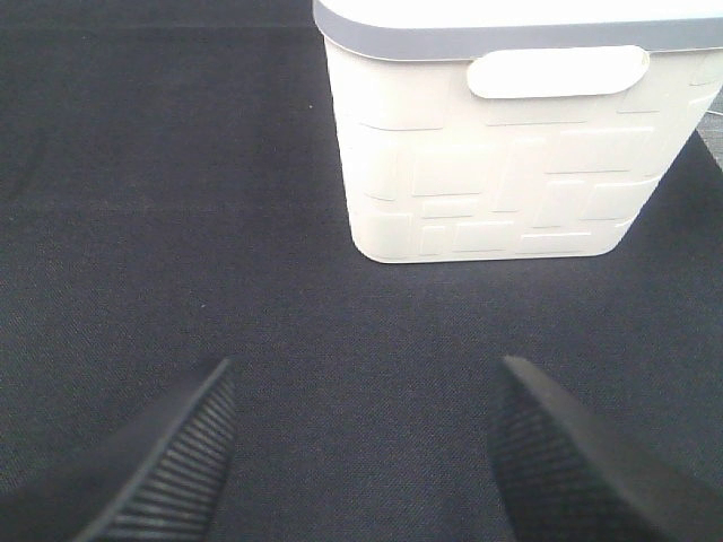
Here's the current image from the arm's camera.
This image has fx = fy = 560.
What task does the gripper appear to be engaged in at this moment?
No definite task is evident, although the open gripper may be approaching the container in front of it.
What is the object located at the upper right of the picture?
It is a white container with a grey band near its top and a raised pattern on its side.
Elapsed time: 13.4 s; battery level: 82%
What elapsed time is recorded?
13.4 s
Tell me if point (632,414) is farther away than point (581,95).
Yes.
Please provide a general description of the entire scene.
A white container with a grey band near its top and a raised rectangular pattern stands on a dark, fabric-like surface. Two dark, ridged gripper fingers extend into view from the bottom of the picture, with nothing held between them.
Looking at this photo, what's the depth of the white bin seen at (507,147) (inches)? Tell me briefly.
The range from the camera to the white bin seen at (507,147) is 13 in.
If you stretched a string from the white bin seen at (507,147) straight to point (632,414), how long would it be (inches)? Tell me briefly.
The white bin seen at (507,147) and point (632,414) sit about 8 in from each other.
